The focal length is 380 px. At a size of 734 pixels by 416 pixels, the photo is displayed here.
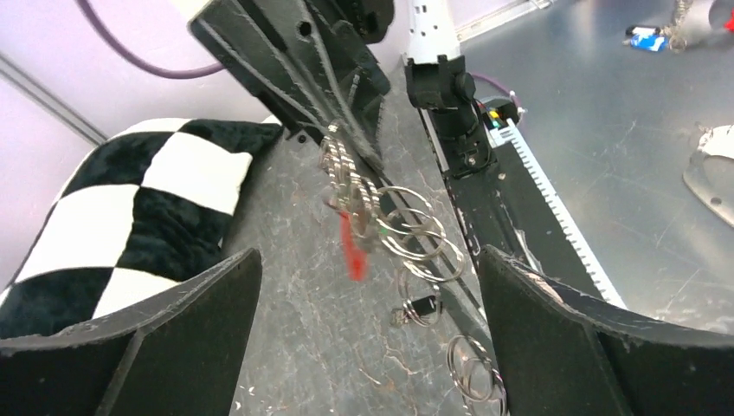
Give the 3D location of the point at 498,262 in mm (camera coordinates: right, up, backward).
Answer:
(43, -18, -127)

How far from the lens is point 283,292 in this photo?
0.573 meters

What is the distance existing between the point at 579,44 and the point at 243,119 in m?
0.719

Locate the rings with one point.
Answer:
(407, 230)

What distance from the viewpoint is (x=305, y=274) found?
578 millimetres

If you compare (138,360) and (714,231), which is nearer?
(138,360)

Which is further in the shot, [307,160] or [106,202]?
[307,160]

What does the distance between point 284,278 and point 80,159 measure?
62.0 cm

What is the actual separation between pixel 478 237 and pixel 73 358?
0.481 metres

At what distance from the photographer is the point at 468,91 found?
517 mm

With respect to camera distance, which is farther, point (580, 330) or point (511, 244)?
point (511, 244)

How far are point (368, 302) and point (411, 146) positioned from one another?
287mm

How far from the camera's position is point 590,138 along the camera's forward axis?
51.8cm

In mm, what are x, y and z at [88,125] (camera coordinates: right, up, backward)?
(-660, 195, -861)

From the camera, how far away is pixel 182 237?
583mm

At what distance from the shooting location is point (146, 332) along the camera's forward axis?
0.075m

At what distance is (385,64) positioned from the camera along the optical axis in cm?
84.1

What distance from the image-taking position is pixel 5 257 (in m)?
0.649
